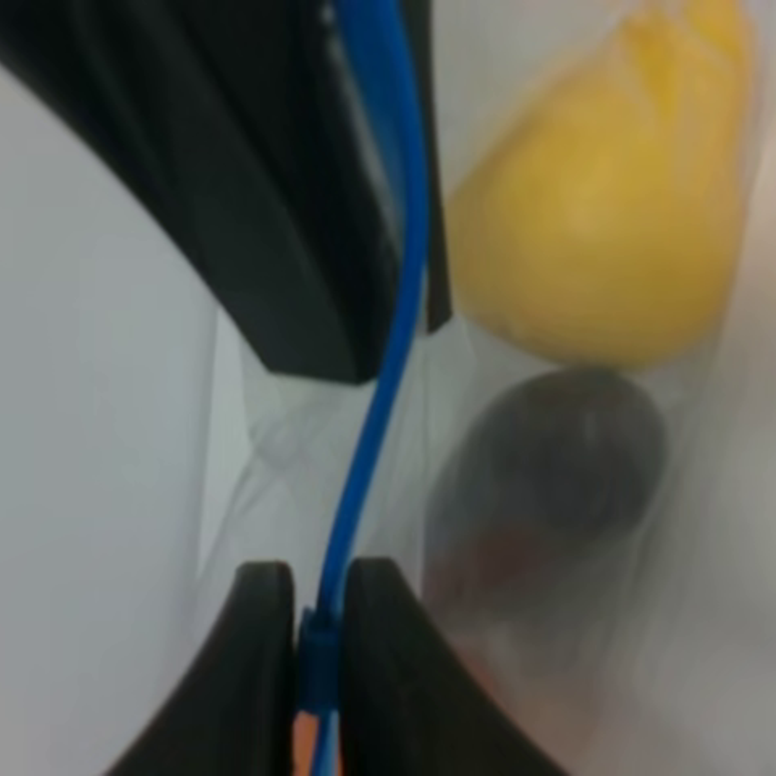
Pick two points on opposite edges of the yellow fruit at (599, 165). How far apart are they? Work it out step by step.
True span ≈ 7.1 cm
Edge pixels: (588, 362), (607, 37)
Span in the image = √((607 − 588)² + (362 − 37)²) = 326 px
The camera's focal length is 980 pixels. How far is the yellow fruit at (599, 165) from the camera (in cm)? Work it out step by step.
Depth = focal length × true span ÷ span in the image = 980 × 7.1 ÷ 326 = 21.3 cm
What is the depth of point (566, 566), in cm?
29.1
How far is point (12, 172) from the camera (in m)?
0.450
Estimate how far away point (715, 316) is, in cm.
22.4
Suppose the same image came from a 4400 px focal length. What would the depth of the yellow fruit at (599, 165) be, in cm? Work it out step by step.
Depth = focal length × true span ÷ span in the image = 4400 × 7.1 ÷ 326 = 95.8 cm
